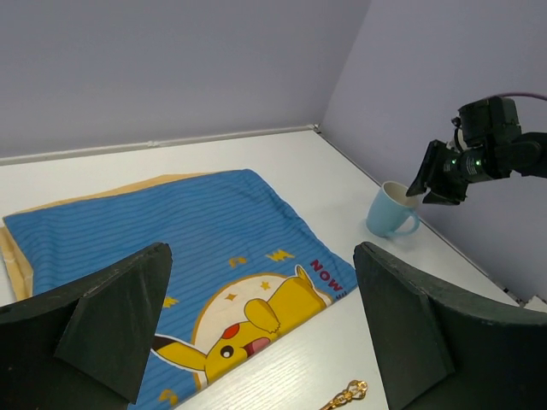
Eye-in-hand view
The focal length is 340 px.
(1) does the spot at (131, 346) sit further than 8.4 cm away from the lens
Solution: yes
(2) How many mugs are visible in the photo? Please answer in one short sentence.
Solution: There is one mug visible.
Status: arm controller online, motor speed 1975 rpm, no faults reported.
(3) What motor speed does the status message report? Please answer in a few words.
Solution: 1975 rpm
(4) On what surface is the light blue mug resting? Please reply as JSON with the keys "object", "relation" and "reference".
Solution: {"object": "light blue mug", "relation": "on", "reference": "white table"}
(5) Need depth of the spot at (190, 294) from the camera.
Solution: 49.4 cm
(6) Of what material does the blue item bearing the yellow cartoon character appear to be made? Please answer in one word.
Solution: Fabric
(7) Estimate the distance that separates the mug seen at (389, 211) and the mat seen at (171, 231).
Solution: 42.3 cm
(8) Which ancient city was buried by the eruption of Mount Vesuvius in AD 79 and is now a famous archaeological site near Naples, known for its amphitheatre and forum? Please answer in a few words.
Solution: The city of Pompeii
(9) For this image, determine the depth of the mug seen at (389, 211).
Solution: 67.7 cm
